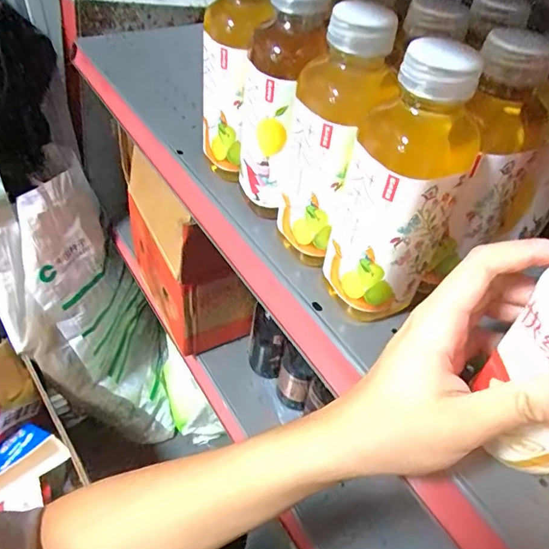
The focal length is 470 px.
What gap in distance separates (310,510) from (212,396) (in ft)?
0.723

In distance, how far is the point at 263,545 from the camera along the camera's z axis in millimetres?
834

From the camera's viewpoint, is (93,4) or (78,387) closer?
(93,4)

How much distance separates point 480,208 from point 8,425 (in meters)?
0.914

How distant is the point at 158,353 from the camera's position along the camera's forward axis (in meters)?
1.096

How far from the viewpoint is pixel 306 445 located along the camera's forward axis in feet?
0.876

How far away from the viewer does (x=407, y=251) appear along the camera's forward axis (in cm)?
29.6

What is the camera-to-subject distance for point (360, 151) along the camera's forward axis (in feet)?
0.913

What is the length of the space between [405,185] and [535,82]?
104 mm

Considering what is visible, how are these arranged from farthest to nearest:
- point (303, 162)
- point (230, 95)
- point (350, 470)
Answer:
point (230, 95) > point (303, 162) > point (350, 470)

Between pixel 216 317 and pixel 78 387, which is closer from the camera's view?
pixel 216 317

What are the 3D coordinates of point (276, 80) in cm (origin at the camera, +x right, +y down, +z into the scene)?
(0.2, -13.6, 33.1)

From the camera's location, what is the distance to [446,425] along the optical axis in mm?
236

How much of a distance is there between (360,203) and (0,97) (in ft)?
2.437

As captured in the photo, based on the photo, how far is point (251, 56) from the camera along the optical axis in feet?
1.178

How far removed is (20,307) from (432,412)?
0.752 meters

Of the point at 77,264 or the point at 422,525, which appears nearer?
the point at 422,525

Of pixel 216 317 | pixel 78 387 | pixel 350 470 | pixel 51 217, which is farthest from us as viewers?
pixel 78 387

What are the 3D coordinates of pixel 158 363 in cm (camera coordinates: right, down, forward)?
(-26.5, 20.2, 107.6)

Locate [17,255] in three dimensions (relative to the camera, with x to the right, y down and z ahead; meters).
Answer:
(-0.414, -0.031, 0.758)

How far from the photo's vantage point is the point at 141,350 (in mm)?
1110

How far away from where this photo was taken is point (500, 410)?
0.752 feet

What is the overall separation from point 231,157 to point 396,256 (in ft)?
0.663
